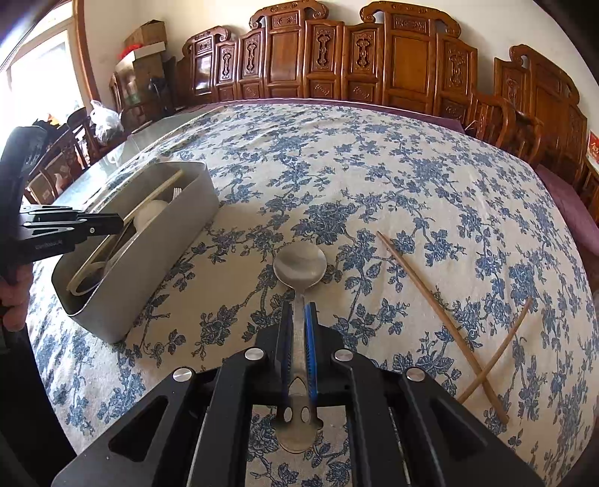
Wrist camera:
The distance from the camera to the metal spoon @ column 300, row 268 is 18.5 centimetres.
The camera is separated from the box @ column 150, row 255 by 17.1 centimetres.
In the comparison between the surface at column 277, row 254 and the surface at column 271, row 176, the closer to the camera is the surface at column 277, row 254.
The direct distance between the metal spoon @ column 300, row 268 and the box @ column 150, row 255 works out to 13.1 centimetres.
